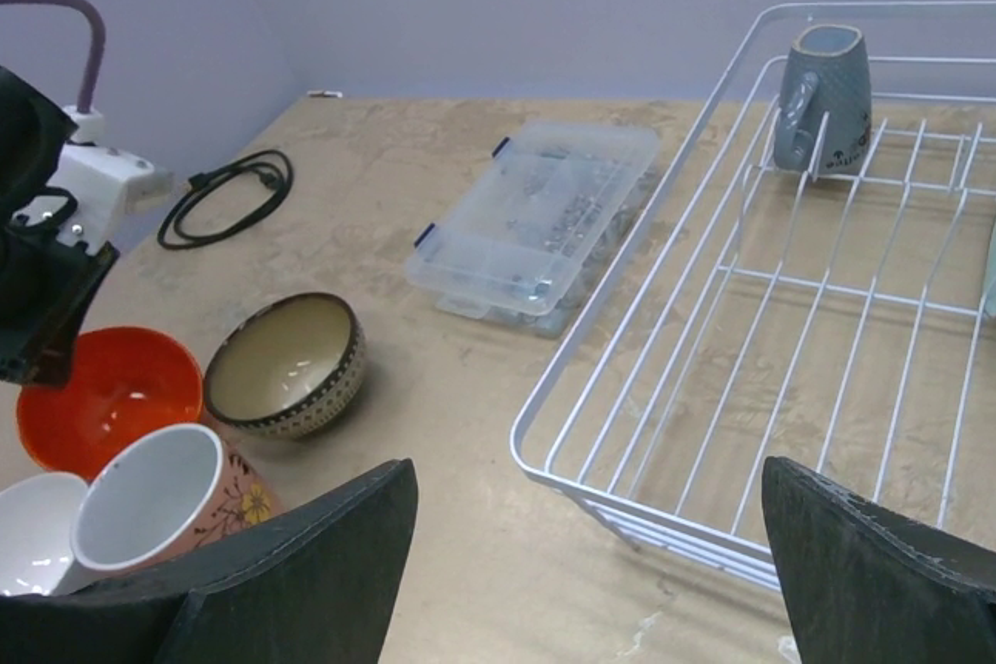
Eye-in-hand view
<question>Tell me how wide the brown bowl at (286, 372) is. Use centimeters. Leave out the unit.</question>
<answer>11.2</answer>
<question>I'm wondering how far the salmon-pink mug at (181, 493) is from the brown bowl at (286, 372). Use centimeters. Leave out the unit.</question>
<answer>13.4</answer>
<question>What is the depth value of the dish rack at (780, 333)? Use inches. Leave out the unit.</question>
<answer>17.4</answer>
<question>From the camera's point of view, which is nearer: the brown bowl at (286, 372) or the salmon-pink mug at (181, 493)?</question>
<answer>salmon-pink mug</answer>
